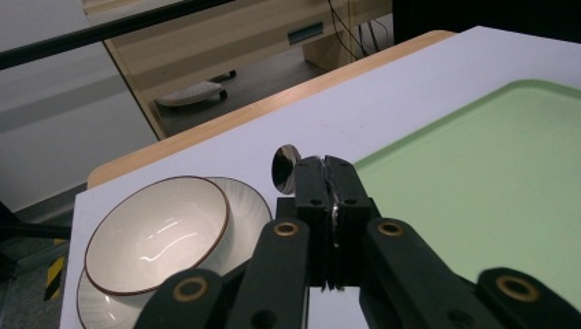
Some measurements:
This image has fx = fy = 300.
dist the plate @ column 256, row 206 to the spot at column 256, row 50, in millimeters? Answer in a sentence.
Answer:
From the plate @ column 256, row 206 to the spot at column 256, row 50 it is 1358 mm.
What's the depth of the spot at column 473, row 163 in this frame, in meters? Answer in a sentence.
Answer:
The camera is separated from the spot at column 473, row 163 by 0.324 m.
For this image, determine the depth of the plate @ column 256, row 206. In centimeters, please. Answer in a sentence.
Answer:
The plate @ column 256, row 206 has a depth from the camera of 30.0 cm.
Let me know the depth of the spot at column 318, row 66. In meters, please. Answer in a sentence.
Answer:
Along the camera's viewing axis, the spot at column 318, row 66 is 2.053 m out.
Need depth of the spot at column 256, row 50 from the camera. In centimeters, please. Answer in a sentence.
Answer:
From where the picture was taken, the spot at column 256, row 50 is about 149.9 cm away.
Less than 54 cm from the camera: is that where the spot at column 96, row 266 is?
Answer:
Yes.
